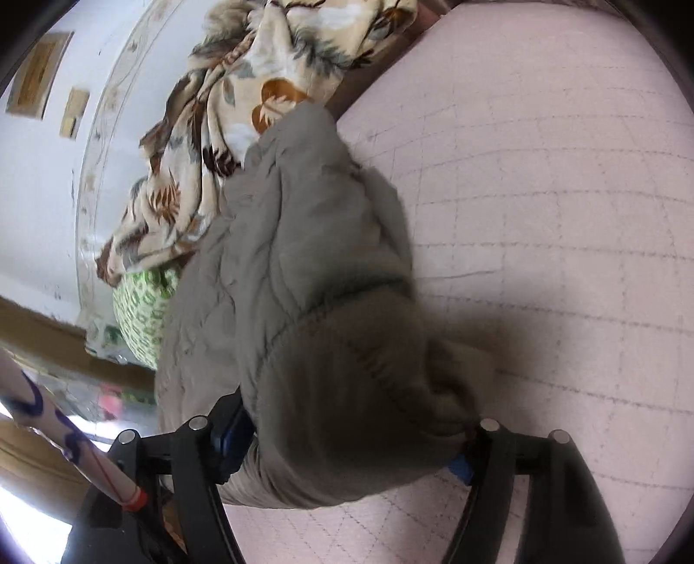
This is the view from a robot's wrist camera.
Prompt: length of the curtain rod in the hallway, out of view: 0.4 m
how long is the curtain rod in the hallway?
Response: 0.4 m

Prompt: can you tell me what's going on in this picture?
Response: a black two-fingered gripper is at a bunched-up, grey-brown padded piece of fabric lying on a pale pink quilted surface, with a patterned cloth behind it.

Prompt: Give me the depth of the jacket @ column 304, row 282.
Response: Maybe 0.081 m.

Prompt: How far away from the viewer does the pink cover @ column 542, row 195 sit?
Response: It's roughly 0.113 m from the lens.

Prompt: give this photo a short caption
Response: gripper handling padded fabric

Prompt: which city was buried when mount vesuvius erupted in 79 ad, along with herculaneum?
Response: pompeii

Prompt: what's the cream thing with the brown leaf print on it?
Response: a crumpled patterned cloth

